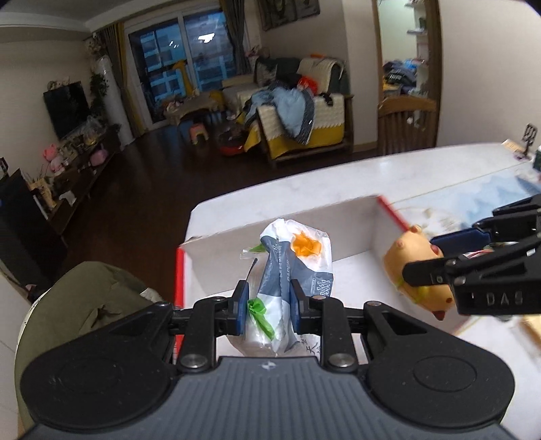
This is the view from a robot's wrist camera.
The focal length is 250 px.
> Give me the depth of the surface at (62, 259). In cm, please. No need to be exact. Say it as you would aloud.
one hundred sixty-four centimetres
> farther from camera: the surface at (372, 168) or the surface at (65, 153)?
the surface at (65, 153)
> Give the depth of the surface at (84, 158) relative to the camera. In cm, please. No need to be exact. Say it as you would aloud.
two hundred fifty-one centimetres
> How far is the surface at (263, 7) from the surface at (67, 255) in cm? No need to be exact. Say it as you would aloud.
four hundred twenty-two centimetres
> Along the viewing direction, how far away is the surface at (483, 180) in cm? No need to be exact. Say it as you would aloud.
forty-nine centimetres
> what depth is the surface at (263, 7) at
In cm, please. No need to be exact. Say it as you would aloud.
two hundred eighty-eight centimetres
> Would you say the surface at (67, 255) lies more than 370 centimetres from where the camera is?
no
